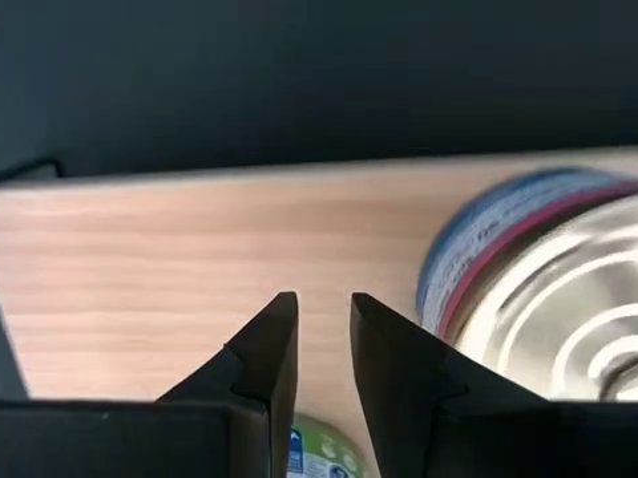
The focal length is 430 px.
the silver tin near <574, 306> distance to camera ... 3.9 inches
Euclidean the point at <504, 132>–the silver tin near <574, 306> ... 3.6 inches
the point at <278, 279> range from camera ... 5.4 inches
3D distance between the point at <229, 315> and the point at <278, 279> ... 0.8 inches
